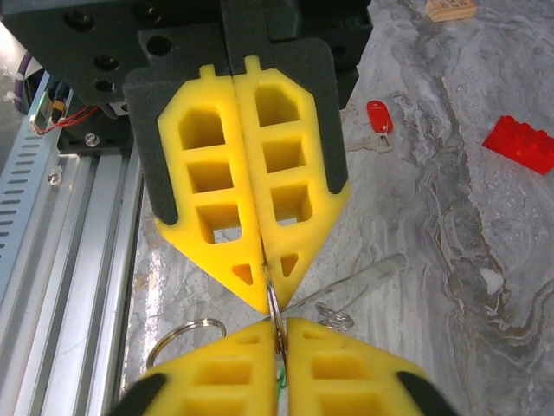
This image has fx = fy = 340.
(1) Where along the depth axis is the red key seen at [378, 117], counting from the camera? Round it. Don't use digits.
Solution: thirty-six centimetres
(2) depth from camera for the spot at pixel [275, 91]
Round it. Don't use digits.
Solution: nine centimetres
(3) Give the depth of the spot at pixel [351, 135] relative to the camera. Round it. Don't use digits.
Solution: thirty-five centimetres
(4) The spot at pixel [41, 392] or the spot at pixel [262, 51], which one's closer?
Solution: the spot at pixel [262, 51]
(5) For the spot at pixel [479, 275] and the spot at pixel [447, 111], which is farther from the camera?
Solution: the spot at pixel [447, 111]
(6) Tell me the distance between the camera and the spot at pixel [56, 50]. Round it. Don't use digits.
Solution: nine centimetres
